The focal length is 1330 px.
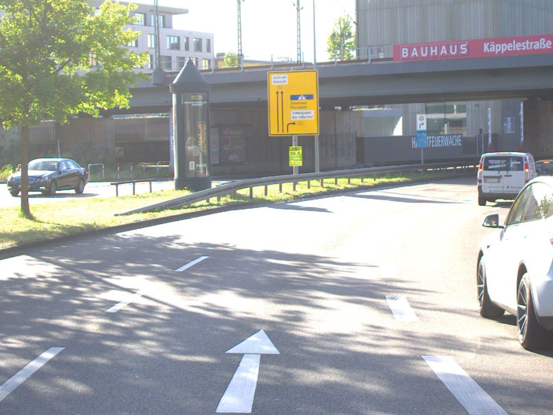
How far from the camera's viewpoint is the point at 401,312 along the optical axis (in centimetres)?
1584

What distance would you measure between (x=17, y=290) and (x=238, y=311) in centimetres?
334

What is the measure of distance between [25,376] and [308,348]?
305 centimetres

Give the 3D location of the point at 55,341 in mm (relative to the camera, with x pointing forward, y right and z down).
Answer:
(12492, -2090, 1256)

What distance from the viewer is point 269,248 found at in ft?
87.7

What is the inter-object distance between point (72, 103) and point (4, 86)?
5.54 ft

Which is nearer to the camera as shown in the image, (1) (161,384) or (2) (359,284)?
(1) (161,384)

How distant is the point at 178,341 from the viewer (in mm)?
12798

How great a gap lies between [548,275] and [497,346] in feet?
4.85

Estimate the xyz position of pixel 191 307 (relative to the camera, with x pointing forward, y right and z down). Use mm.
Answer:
(15950, -1017, 1194)

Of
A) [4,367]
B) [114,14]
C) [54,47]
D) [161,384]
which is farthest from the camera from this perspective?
[114,14]

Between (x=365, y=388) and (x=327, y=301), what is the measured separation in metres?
7.04

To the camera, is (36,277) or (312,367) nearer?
(312,367)

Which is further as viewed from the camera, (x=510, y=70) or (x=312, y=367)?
(x=510, y=70)

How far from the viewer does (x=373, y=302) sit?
17.2m

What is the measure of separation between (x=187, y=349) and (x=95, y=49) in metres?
21.2

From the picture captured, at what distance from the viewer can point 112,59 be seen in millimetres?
34493

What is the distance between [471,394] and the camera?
9.81 metres

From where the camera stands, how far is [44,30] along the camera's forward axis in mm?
33480

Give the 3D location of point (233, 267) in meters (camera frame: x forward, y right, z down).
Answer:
(21.90, -0.71, 0.98)

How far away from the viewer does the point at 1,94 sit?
103 ft

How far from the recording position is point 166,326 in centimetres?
1400

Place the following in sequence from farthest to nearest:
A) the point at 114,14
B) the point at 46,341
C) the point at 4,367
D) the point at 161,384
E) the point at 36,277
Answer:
the point at 114,14
the point at 36,277
the point at 46,341
the point at 4,367
the point at 161,384
